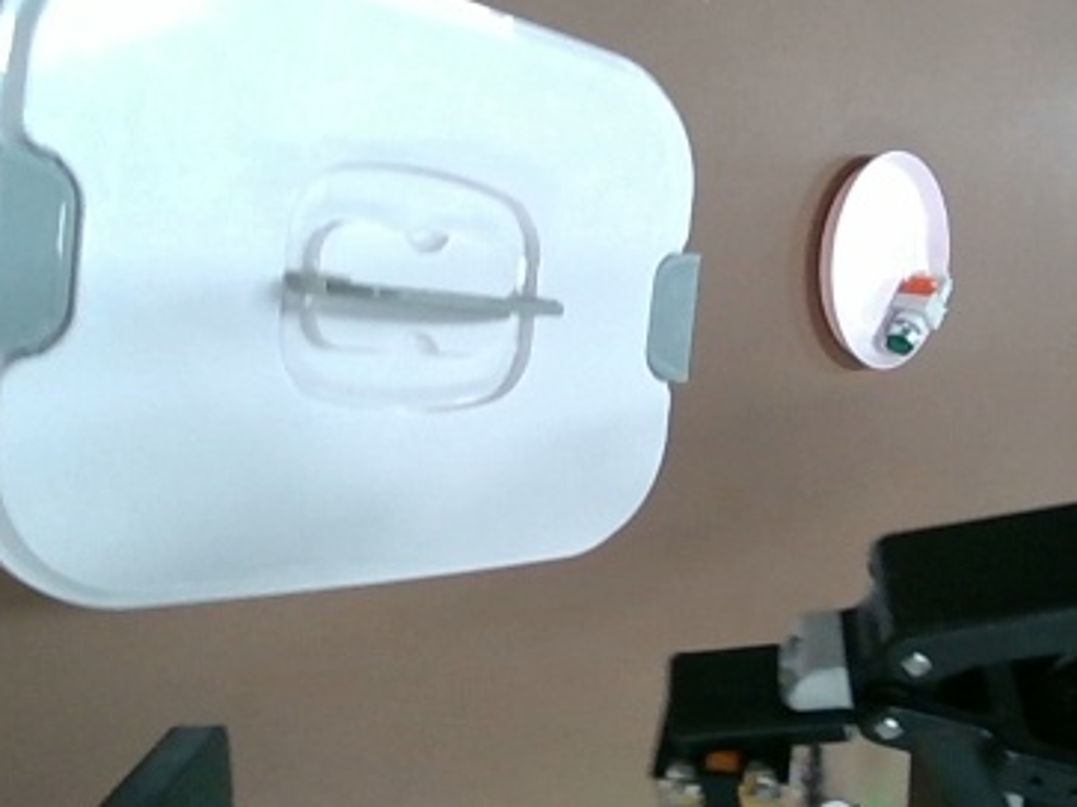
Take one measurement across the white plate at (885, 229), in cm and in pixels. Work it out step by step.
Actual size: about 17.9 cm
Edge pixels: (884, 155), (884, 369)
Size in the image = 369 - 155 = 214 px
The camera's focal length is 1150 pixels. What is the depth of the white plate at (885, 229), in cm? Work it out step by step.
Depth = focal length * actual size / size in the image = 1150 * 17.9 / 214 = 96.2 cm
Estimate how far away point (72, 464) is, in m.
0.367
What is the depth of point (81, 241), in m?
0.361
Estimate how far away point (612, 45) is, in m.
0.724
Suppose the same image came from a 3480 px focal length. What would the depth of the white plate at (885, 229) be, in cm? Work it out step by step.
Depth = focal length * actual size / size in the image = 3480 * 17.9 / 214 = 291.1 cm
